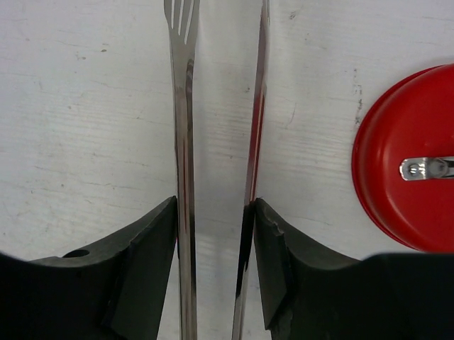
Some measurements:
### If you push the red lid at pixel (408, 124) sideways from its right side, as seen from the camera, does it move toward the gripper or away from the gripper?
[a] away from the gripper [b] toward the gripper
b

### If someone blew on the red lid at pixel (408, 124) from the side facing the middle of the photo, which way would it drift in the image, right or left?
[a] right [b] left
a

